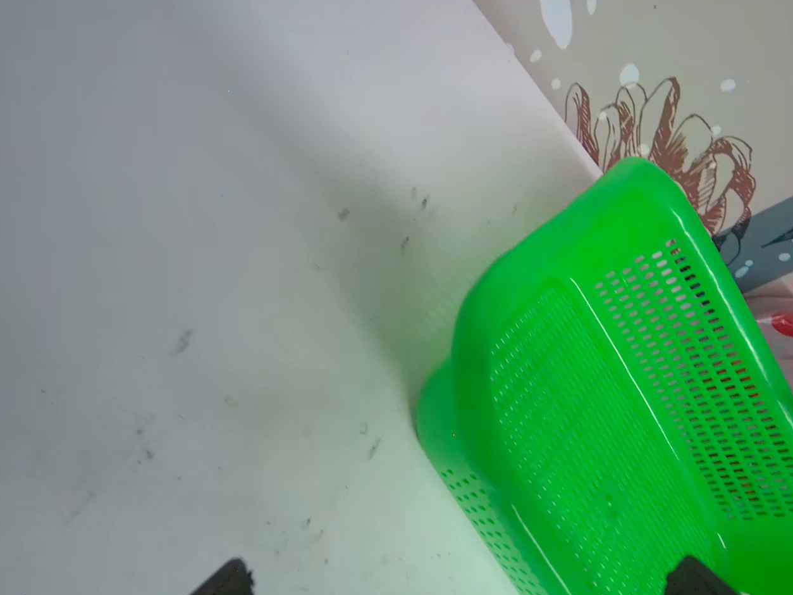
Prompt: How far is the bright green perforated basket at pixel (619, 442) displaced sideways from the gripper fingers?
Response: 129 millimetres right.

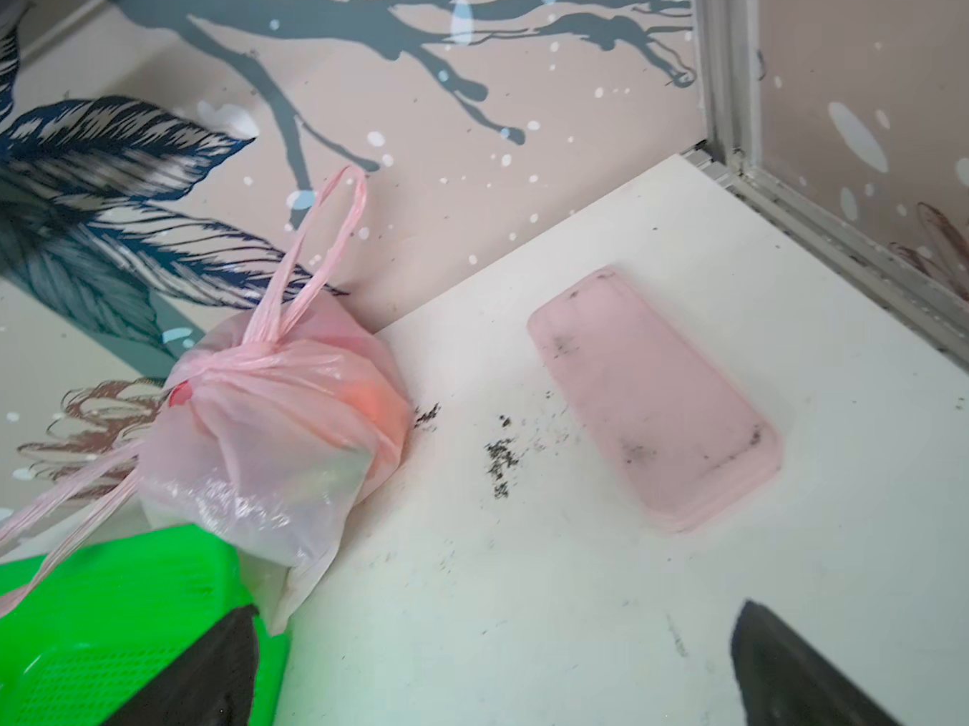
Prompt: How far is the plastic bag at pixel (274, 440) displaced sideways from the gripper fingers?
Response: 150 millimetres left.

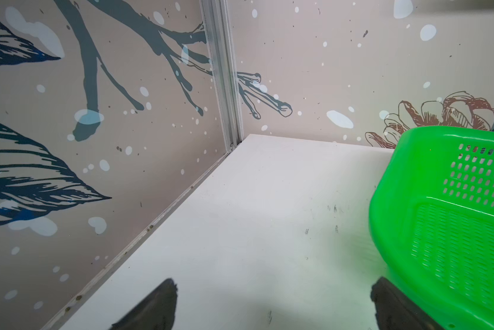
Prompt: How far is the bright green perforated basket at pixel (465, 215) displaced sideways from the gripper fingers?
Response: 266 millimetres right.

